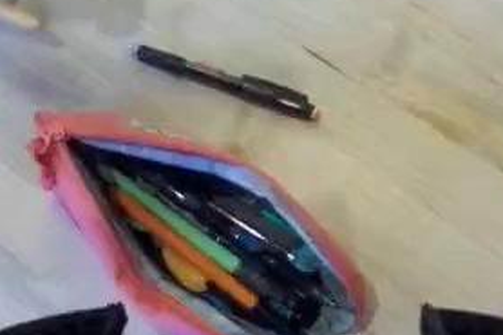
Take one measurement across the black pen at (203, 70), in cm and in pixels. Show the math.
True size ≈ 13.1 cm
Edges: (139, 48), (319, 112)
Size in the image = √((319 - 139)² + (112 - 48)²) = 191 px
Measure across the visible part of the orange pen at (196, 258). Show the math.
True size ≈ 11.3 cm
Edges: (112, 192), (254, 304)
Size in the image = √((254 - 112)² + (304 - 192)²) = 181 px
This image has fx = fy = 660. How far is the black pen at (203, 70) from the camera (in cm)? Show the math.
Distance from the camera = focal length · true size / size in the image = 660 · 13.1 / 191 = 45.3 cm
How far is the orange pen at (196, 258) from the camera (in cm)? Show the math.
Distance from the camera = focal length · true size / size in the image = 660 · 11.3 / 181 = 41.2 cm
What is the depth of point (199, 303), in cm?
37.4
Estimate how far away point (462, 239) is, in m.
0.420
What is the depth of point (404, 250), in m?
0.423
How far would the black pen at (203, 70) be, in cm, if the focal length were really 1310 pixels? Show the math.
Distance from the camera = focal length · true size / size in the image = 1310 · 13.1 / 191 = 89.8 cm
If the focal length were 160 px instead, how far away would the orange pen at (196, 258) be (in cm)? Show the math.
Distance from the camera = focal length · true size / size in the image = 160 · 11.3 / 181 = 10.0 cm
